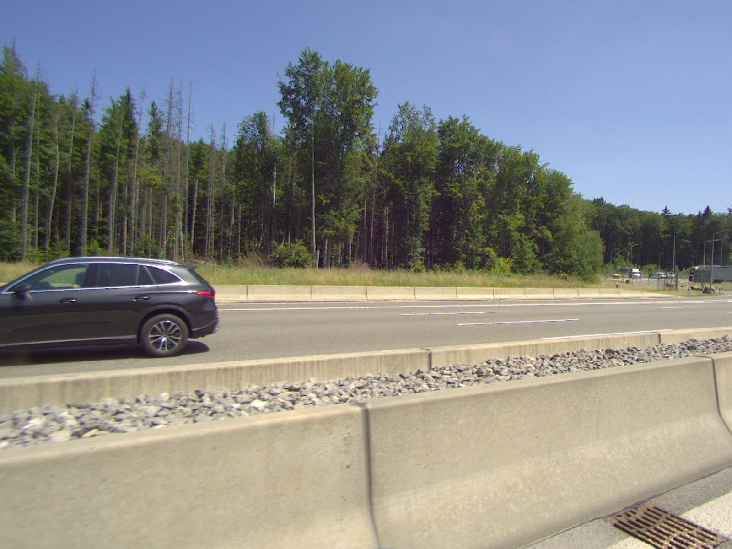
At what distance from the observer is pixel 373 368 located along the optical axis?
3537 mm

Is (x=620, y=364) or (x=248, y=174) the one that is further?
(x=248, y=174)

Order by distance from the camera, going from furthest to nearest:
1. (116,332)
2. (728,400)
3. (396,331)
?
1. (396,331)
2. (116,332)
3. (728,400)

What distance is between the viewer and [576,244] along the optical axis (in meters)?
72.1

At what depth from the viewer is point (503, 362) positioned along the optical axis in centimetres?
397

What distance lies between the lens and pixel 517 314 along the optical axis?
56.5 ft

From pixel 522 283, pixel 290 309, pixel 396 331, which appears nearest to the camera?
pixel 290 309

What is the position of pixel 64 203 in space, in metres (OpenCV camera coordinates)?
(-37.52, -8.51, 58.18)

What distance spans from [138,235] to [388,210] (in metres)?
36.0

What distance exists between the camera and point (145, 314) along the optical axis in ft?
25.0

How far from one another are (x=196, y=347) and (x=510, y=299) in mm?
22846

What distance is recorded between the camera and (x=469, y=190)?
6966 centimetres

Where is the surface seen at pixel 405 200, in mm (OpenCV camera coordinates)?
(5605, -9962, 63024)

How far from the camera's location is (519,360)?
4.14m

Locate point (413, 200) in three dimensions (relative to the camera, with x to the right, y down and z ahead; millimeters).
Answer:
(6793, -9927, 62934)

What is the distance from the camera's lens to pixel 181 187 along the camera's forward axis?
6391 cm

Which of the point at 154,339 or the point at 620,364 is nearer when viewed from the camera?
the point at 620,364

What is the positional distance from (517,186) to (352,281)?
53.5m

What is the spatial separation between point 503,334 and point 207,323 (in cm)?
693

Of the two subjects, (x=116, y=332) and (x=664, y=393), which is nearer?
(x=664, y=393)

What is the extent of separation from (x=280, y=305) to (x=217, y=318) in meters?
1.24

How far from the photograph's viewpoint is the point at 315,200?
57.6 m

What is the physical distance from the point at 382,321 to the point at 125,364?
25.5ft
